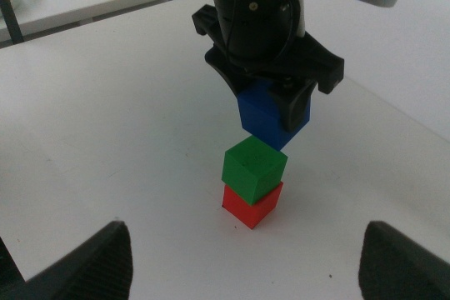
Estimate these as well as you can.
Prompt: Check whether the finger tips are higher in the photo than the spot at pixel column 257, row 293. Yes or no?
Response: Yes.

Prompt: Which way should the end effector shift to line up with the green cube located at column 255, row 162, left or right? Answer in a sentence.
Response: From the hand's current position, the green cube located at column 255, row 162 is to the right.

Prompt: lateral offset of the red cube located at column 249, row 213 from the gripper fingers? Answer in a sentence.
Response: The lateral move that lines the hand up with the red cube located at column 249, row 213 is 2.1 cm to the right.

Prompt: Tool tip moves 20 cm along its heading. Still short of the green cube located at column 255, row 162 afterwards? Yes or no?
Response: Yes

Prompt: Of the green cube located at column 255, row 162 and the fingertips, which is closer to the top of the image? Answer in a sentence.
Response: The green cube located at column 255, row 162 is nearer the top of the image than the fingertips.

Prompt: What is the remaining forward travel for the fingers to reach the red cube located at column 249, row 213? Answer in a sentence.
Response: Only counting the approach direction, the red cube located at column 249, row 213 is forward of the fingertip plane by 28.6 cm.

